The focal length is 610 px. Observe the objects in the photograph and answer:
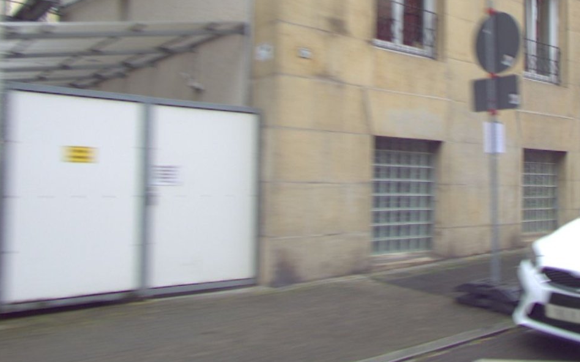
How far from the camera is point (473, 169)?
908cm

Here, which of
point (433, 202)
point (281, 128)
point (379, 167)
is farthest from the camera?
point (433, 202)

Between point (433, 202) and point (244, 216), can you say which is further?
point (433, 202)

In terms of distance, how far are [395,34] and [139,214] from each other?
432cm

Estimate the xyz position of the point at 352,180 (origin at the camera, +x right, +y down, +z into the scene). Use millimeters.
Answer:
(816, -8, 7733)

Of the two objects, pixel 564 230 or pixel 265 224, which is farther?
pixel 265 224

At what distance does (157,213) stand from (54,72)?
18.6 ft

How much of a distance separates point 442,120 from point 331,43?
7.25ft

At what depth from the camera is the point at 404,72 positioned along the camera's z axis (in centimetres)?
821

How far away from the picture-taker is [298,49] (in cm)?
725

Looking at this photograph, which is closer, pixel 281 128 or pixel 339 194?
pixel 281 128

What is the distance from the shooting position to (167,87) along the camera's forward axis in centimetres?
1000

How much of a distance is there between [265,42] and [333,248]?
8.37 feet

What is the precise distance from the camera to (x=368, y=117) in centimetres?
785

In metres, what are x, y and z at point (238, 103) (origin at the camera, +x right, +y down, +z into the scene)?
(-0.65, -0.98, 8.05)

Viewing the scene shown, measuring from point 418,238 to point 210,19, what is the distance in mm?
4191

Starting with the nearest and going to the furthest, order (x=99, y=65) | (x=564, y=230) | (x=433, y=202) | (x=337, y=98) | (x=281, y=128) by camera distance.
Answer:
(x=564, y=230) → (x=281, y=128) → (x=337, y=98) → (x=433, y=202) → (x=99, y=65)

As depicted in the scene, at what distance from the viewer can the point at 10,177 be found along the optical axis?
580 centimetres

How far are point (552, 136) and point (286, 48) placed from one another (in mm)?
5600

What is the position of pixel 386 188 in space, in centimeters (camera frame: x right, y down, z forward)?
(133, 9, 823)

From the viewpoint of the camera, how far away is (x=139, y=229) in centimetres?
648

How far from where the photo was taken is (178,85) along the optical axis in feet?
31.7

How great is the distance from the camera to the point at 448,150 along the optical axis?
28.6ft
